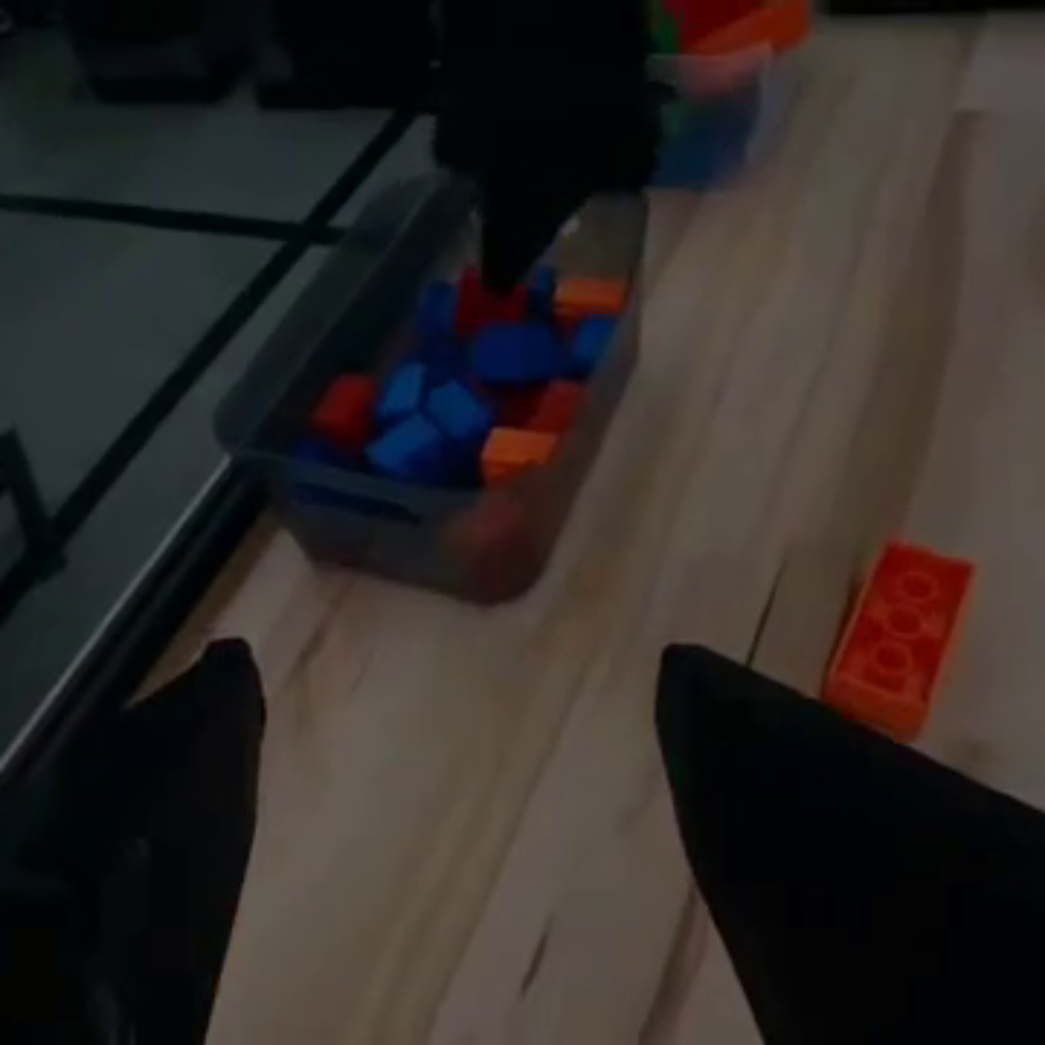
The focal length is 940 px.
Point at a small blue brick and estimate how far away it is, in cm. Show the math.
Position in the image: (515, 346)
Edge pixels: (471, 352), (561, 352)
Apparent size = 561 - 471 = 90 px
Physical size: about 4.1 cm
Depth = focal length * physical size / apparent size = 940 * 4.1 / 90 = 42.8 cm
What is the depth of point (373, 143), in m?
2.318
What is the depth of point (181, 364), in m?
1.931
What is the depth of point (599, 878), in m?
0.317
